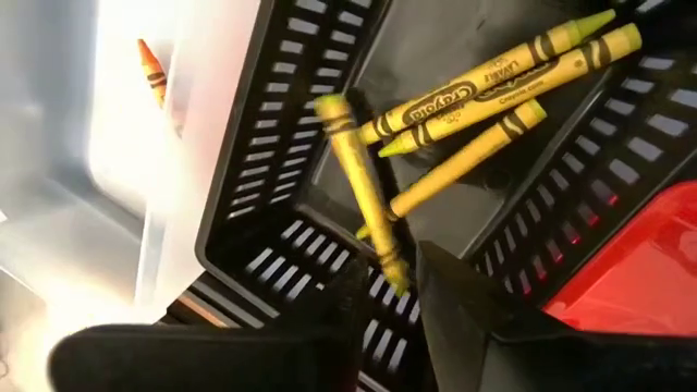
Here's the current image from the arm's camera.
the point at (638, 125) range from camera: 9.3 centimeters
larger camera distance the point at (215, 248) or the point at (222, 147): the point at (215, 248)
the point at (661, 231) distance from viewpoint: 7.9 centimeters
camera range to the point at (570, 50): 11.4 centimeters
